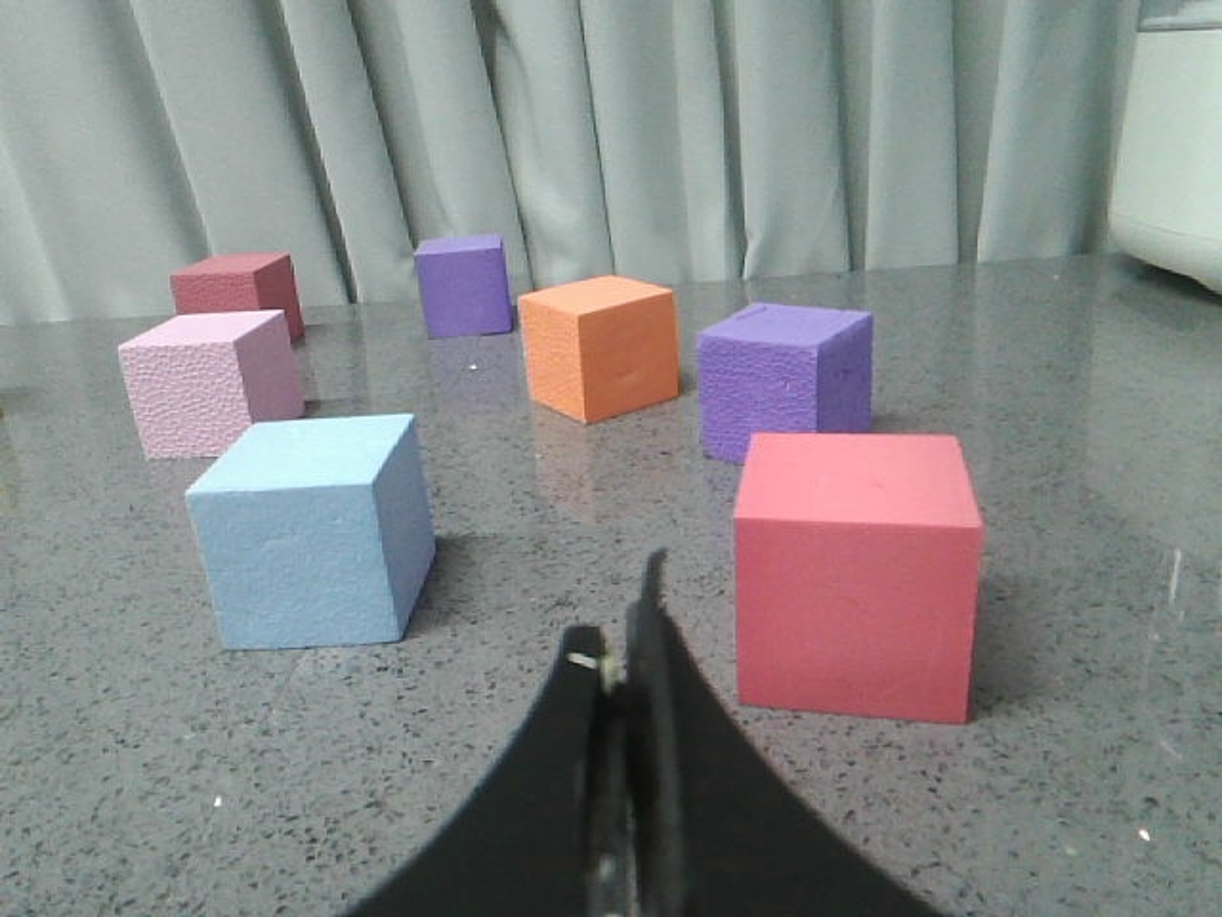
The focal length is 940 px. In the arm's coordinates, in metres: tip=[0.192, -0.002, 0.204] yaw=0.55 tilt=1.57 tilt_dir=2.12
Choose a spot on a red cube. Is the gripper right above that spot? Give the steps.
Red cube: at (858, 570)
Where the gripper would land: below the image
Offset right in the image ≈ 0.055 m
Offset up in the image ≈ 0.117 m
Image right, in the arm's axes = (cos(yaw), sin(yaw)) = (cos(0.55), sin(0.55)) = (0.853, 0.523)
Image up, in the arm's axes = (-sin(yaw), cos(yaw)) = (-0.523, 0.853)
Move = offset right × image right + offset up × image up = 0.055 × (0.853, 0.523) + 0.117 × (-0.523, 0.853) = (-0.014, 0.129) m
Target = tip + move = (0.192, -0.002) + (-0.014, 0.129) = (0.178, 0.127) m
Length of the move = √((-0.014)² + 0.129²) = 0.130 m
Lined up (within 0.02 m)? 0.130 ≥ 0.02, so no
